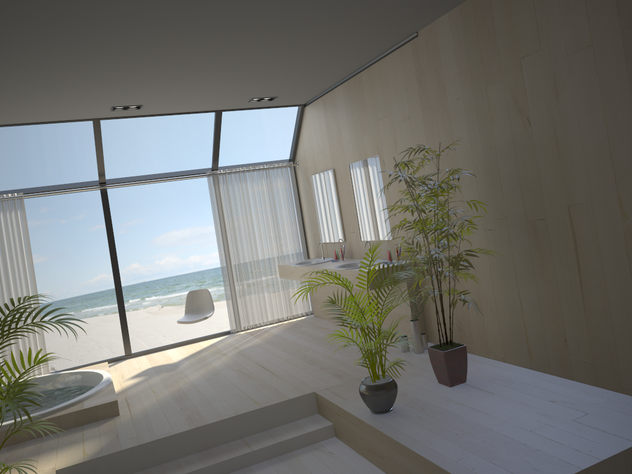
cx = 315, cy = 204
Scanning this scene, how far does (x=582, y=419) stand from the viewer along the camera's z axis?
3.05 m

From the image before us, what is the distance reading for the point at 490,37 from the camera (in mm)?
3890

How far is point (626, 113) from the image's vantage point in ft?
9.99

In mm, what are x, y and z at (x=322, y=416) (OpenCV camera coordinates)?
(49, 1617, 4153)

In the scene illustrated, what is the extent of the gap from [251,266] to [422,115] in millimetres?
3317

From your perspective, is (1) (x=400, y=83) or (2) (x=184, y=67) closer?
(2) (x=184, y=67)

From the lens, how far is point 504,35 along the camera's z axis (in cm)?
377

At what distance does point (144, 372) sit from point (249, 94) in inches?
124

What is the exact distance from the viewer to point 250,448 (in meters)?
3.79

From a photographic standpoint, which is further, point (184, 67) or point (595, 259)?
point (184, 67)

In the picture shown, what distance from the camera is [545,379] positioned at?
373 centimetres

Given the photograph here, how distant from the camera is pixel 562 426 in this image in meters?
3.00

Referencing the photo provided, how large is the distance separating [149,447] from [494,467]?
2299mm

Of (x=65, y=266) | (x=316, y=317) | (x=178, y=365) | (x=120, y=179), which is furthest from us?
(x=65, y=266)

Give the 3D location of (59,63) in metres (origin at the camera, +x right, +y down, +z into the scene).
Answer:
(-1.89, -1.04, 4.03)

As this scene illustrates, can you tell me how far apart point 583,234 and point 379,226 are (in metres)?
2.48

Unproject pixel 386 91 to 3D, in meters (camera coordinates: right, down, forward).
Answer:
(0.67, -1.08, 5.21)

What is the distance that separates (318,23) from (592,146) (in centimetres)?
207

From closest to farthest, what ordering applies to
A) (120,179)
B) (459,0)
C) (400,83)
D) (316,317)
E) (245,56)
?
(459,0), (245,56), (400,83), (120,179), (316,317)

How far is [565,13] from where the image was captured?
3.31 m

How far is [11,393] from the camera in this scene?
2.67 meters

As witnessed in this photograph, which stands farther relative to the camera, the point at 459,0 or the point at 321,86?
the point at 321,86

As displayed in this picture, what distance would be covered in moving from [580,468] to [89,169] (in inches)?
623
